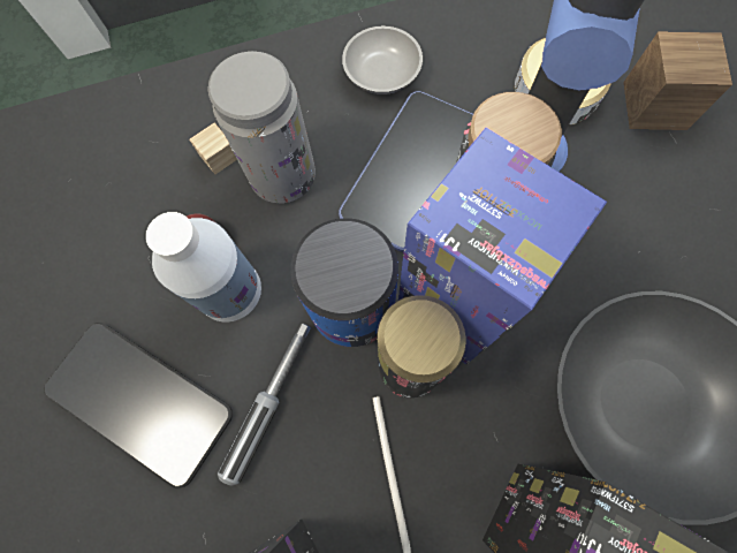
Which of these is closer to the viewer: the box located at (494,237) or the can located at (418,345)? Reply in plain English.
Should be the box.
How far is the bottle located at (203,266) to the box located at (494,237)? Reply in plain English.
Close to 20.1 cm.
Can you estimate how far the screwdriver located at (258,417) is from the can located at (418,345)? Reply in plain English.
Approximately 17.0 cm.
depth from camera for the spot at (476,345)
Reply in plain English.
35.1 cm.
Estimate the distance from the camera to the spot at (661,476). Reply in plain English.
It's 38.1 cm away.
